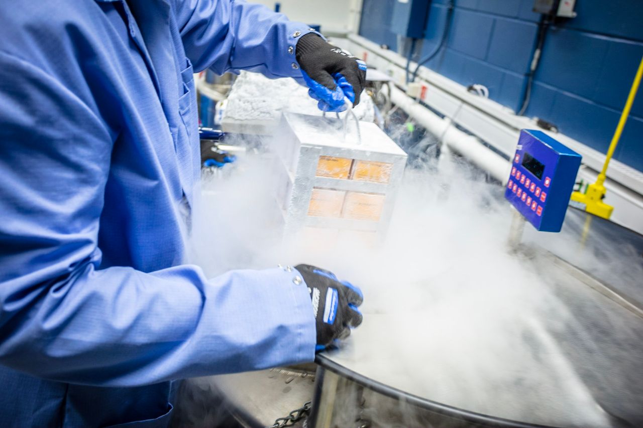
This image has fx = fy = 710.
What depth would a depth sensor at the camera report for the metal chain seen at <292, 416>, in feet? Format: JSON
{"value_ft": 4.4}
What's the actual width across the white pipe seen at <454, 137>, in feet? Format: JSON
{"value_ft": 0.2}
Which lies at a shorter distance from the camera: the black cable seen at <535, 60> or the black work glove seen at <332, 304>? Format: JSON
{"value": "black work glove"}
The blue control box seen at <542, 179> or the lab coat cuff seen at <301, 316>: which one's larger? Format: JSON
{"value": "blue control box"}
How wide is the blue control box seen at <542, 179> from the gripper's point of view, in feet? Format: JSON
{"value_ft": 0.4}
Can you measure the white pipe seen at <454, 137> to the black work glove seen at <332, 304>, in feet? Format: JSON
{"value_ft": 4.9}
